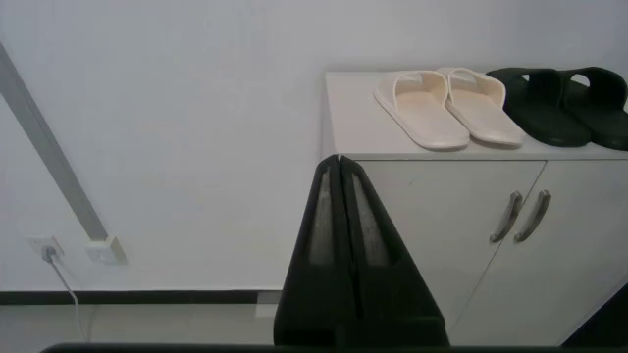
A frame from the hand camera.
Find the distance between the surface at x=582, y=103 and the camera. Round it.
From the lens, the surface at x=582, y=103 is about 37 cm away.

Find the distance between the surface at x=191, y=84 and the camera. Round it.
From the lens, the surface at x=191, y=84 is about 49 cm away.

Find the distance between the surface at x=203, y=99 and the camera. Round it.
From the lens, the surface at x=203, y=99 is about 50 cm away.

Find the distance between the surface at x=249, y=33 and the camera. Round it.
From the lens, the surface at x=249, y=33 is about 45 cm away.

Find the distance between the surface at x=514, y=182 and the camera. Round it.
From the lens, the surface at x=514, y=182 is about 33 cm away.

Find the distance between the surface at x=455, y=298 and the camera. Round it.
From the lens, the surface at x=455, y=298 is about 46 cm away.

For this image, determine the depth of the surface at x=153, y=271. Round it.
The depth at the surface at x=153, y=271 is 74 cm.

